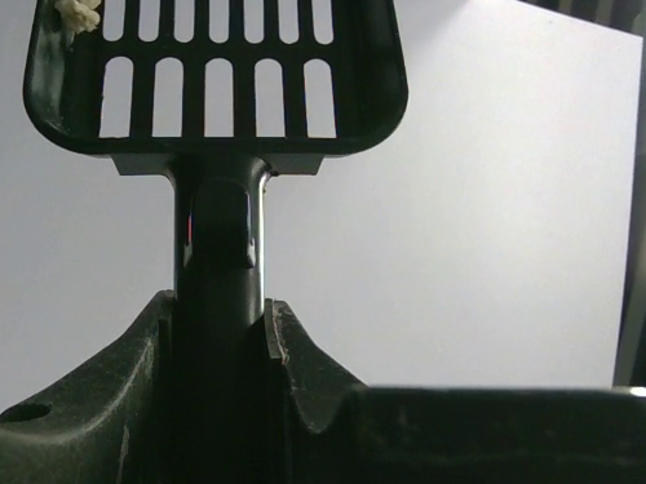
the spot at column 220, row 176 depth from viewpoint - 5.4 inches
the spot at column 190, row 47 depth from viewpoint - 6.8 inches
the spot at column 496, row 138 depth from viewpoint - 32.5 inches
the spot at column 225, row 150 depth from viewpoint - 5.5 inches
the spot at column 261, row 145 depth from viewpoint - 5.6 inches
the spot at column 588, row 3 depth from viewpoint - 106.4 inches
